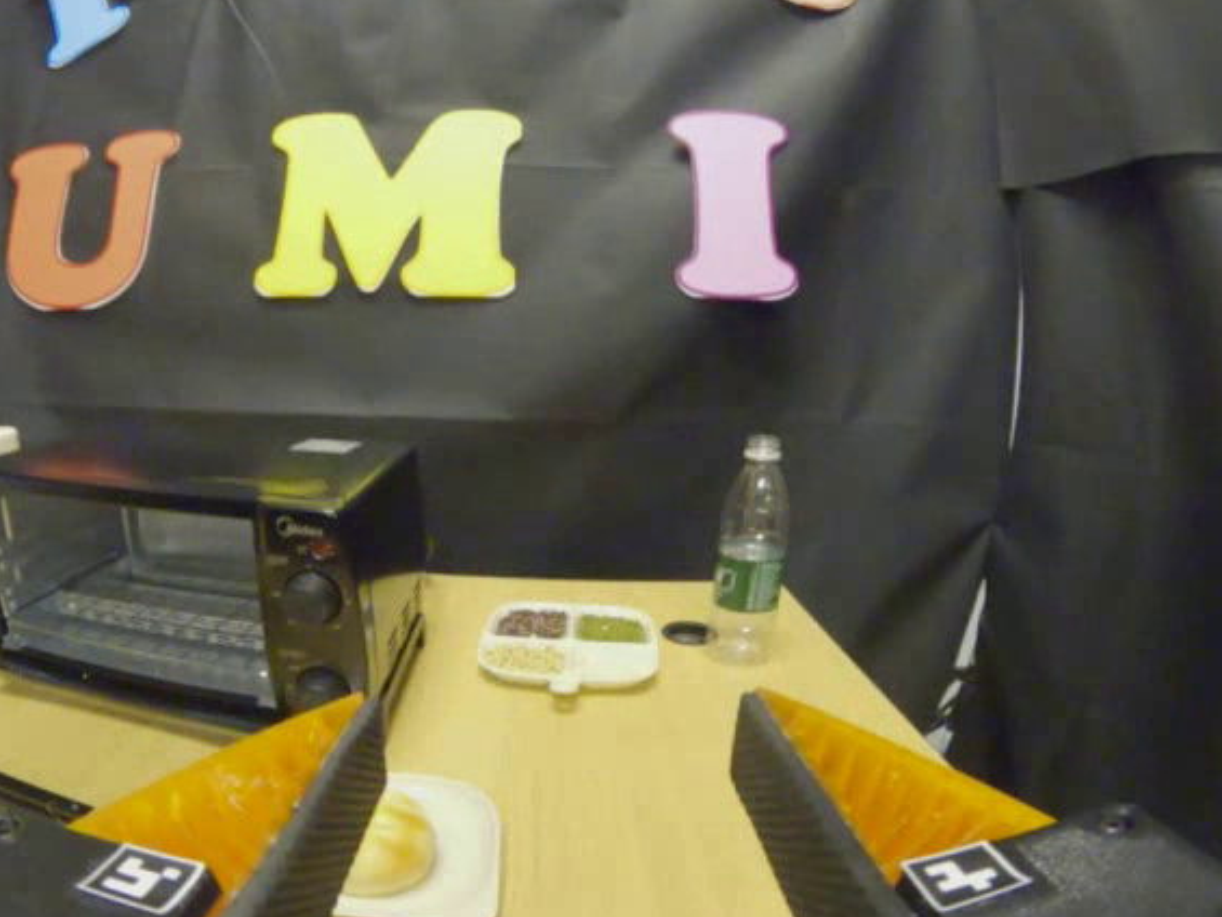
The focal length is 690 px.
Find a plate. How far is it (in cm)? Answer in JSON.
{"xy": [446, 902], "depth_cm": 27.2}
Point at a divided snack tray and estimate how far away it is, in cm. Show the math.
Pixel: (572, 647)
Edge pixels: (479, 647), (658, 647)
Span in the image = 658 - 479 = 179 px
Physical span ≈ 15.8 cm
Depth = focal length · physical span / span in the image = 690 · 15.8 / 179 = 60.9 cm
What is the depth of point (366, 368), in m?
0.880
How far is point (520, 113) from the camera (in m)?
0.866
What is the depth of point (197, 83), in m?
0.810
